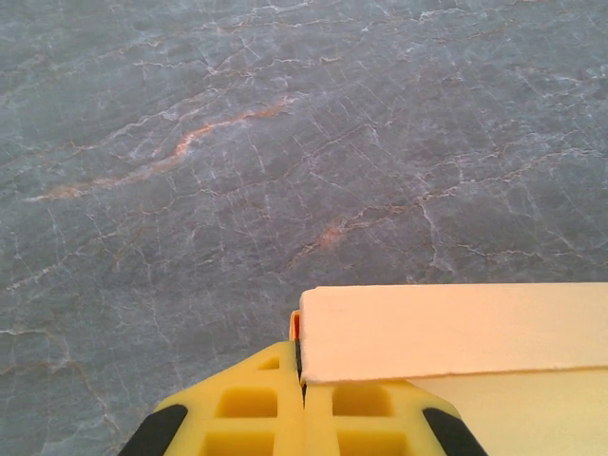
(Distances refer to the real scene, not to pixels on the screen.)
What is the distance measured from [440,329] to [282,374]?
0.123ft

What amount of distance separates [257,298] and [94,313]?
8.9 centimetres

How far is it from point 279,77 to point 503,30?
18.4 centimetres

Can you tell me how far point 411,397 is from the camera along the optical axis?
6.7 centimetres

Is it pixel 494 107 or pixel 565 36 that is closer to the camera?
pixel 494 107

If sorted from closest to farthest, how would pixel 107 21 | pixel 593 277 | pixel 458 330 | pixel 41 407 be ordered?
pixel 458 330, pixel 41 407, pixel 593 277, pixel 107 21

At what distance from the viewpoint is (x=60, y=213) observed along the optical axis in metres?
0.224

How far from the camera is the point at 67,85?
0.261 m

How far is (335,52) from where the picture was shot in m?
0.280

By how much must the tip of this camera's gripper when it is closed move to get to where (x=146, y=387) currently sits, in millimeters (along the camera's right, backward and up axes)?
(-78, -94, -45)

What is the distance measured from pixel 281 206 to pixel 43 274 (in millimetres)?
141

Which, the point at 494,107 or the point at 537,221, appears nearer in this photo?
the point at 537,221

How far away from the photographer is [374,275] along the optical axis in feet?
0.700

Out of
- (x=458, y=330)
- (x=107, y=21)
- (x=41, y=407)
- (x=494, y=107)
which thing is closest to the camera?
(x=458, y=330)

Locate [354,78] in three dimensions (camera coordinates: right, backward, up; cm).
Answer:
(4.0, -27.0, 10.9)

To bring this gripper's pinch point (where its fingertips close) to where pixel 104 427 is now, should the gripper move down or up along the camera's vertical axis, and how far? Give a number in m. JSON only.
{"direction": "down", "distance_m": 0.062}

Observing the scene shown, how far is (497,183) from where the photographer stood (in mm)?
239

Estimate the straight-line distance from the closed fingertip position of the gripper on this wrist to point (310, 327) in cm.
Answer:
1.6

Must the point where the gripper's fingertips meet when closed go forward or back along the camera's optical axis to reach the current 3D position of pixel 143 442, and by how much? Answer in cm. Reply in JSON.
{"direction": "back", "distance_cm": 3.9}

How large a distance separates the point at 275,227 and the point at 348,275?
0.051 metres

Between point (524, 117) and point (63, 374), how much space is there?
32.7 cm

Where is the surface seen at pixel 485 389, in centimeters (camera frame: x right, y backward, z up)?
(4.2, -8.3, -3.6)

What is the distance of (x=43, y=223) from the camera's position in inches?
8.68

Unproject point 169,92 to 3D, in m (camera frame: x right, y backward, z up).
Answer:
(-0.091, -0.261, 0.096)

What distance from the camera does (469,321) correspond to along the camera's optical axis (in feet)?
0.287

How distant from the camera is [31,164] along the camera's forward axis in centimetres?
23.6

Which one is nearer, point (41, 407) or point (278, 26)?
point (41, 407)
